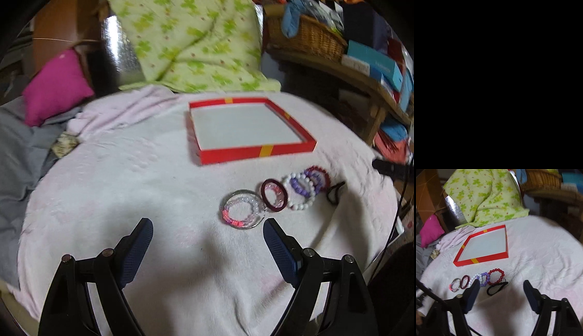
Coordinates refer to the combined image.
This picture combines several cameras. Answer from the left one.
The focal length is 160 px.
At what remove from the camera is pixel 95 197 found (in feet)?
0.836

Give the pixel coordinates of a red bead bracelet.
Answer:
[324,174]

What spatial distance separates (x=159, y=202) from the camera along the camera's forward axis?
24.8 cm

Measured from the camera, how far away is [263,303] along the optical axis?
13.9 cm

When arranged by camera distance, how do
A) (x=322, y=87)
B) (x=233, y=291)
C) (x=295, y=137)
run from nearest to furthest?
(x=233, y=291) < (x=295, y=137) < (x=322, y=87)

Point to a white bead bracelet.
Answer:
[302, 204]

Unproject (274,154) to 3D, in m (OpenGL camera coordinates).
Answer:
(0.139, 0.047, -0.303)

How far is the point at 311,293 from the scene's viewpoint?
0.041 metres

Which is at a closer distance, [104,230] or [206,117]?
[104,230]

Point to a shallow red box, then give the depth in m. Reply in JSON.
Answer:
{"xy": [258, 152], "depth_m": 0.293}

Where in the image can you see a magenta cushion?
(55,85)

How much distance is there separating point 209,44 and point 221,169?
0.850 metres

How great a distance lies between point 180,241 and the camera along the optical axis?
0.664 feet

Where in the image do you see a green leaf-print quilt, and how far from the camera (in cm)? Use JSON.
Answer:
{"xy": [196, 44], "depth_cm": 67.3}

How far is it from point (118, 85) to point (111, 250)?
3.620 feet

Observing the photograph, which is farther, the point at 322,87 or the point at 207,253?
the point at 322,87

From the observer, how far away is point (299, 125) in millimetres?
346

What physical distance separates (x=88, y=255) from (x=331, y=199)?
0.429m

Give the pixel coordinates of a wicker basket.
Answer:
(308, 33)

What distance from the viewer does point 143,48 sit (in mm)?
627

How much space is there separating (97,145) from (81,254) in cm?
34.3

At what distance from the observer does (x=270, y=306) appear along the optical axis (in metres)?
0.136

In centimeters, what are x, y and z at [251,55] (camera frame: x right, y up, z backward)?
(27.2, 73.9, -72.6)
